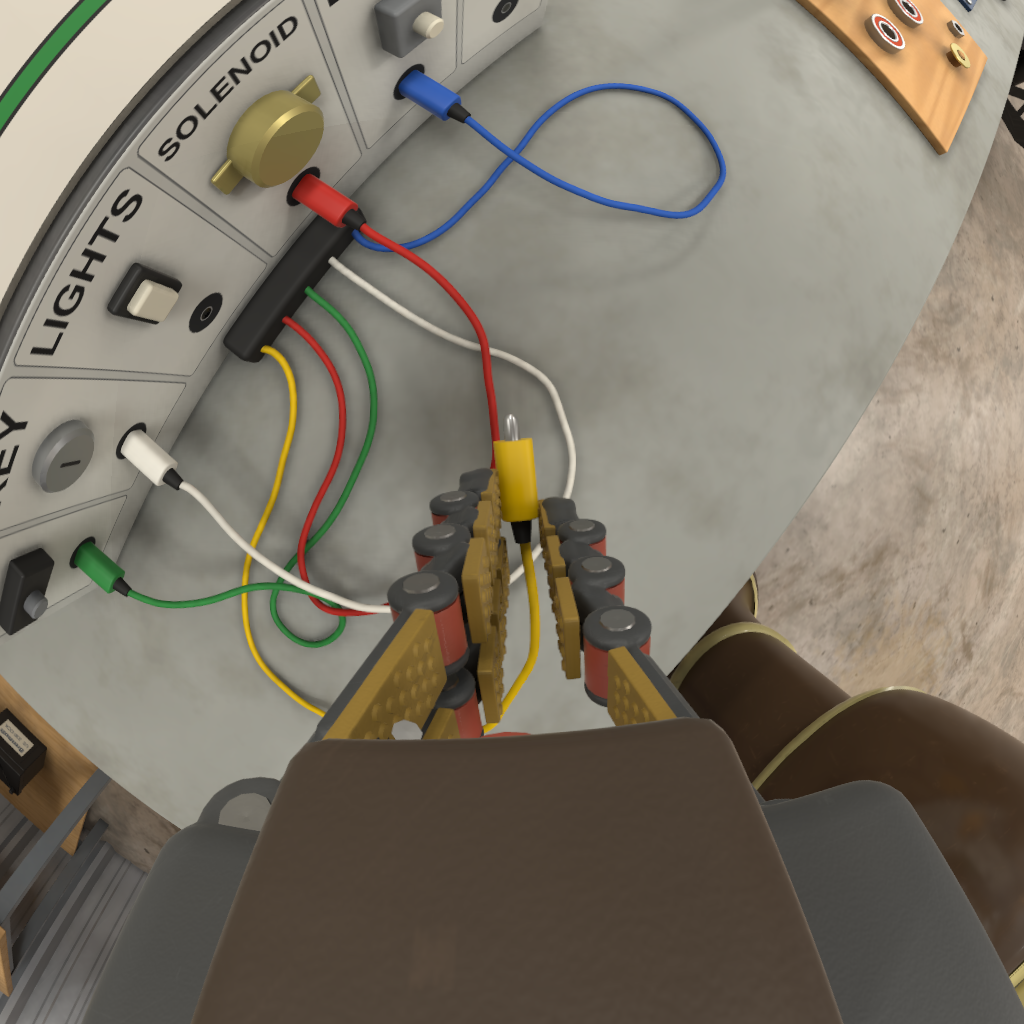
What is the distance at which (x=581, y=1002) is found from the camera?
0.015m

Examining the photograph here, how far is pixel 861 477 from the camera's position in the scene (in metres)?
1.267

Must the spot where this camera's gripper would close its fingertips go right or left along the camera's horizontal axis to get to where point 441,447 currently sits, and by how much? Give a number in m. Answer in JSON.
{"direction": "left", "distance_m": 0.041}

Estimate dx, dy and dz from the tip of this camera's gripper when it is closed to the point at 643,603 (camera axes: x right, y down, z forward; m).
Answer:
(0.077, 0.044, 0.132)

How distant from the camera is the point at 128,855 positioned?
1312 millimetres

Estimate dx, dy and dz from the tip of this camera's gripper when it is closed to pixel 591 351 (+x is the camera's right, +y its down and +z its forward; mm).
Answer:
(40, -99, 100)

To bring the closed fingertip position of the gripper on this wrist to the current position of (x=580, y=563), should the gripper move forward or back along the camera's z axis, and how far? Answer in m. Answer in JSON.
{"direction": "back", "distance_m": 0.037}

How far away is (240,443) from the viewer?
0.848 ft

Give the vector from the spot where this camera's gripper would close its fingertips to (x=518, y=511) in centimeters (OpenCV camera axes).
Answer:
(-0.1, -1.1, 0.9)

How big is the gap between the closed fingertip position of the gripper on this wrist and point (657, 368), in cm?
16.0

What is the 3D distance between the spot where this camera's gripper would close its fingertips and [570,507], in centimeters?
2.1

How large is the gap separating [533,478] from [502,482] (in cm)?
1.1

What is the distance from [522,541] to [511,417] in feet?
0.145

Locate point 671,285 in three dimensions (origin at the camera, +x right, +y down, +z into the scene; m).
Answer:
(0.092, -0.130, 0.264)

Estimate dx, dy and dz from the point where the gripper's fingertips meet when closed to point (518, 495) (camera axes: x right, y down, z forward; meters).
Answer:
(-0.001, -0.017, 0.008)

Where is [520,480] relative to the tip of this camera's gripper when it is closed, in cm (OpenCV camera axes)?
(-0.1, -2.2, 0.7)

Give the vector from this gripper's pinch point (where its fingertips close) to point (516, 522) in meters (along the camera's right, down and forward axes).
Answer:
(-0.002, -0.008, 0.013)

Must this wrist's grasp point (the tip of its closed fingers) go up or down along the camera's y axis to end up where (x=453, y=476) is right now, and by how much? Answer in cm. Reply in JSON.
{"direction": "up", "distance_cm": 3.0}

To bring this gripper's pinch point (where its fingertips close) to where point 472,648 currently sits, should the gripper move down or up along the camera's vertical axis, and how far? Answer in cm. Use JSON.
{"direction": "down", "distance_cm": 2.3}
